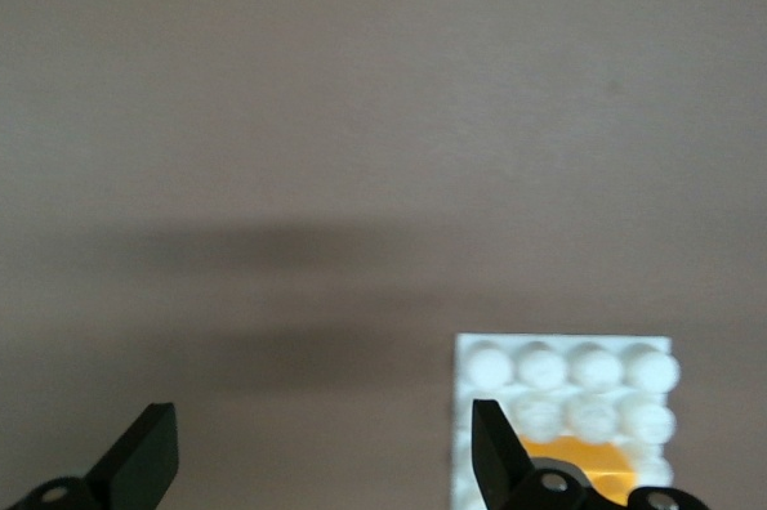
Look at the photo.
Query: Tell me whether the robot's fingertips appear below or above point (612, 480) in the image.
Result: Above.
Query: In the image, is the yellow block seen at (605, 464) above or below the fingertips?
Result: Below.
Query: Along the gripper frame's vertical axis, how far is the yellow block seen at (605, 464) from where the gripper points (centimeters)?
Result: Down: 8.9 cm.
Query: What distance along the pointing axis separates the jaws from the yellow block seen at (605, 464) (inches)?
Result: Roughly 4.6 in.
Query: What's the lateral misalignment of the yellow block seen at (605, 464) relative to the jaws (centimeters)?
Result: Right: 15.4 cm.
